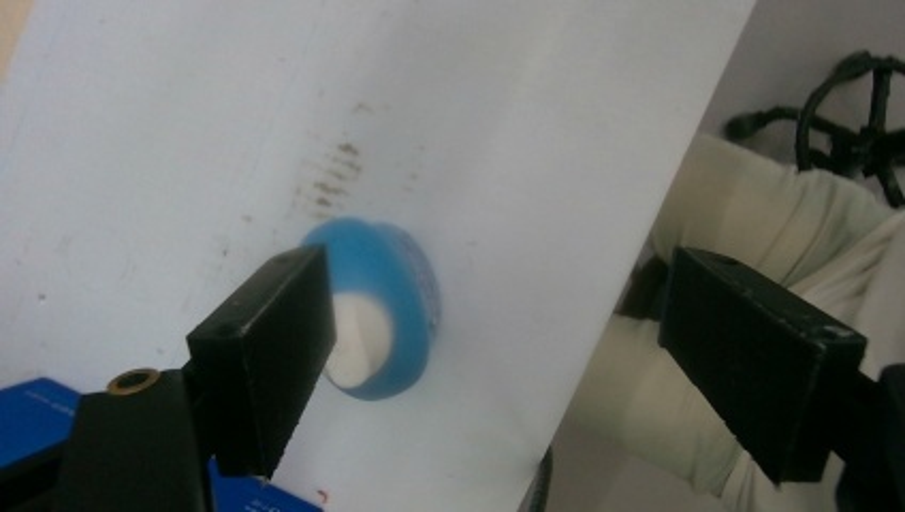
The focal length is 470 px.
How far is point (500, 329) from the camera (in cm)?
36.1
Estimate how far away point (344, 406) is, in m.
0.362
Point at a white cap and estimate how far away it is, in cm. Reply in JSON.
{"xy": [359, 355], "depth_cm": 16.3}
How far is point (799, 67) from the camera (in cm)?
98.2
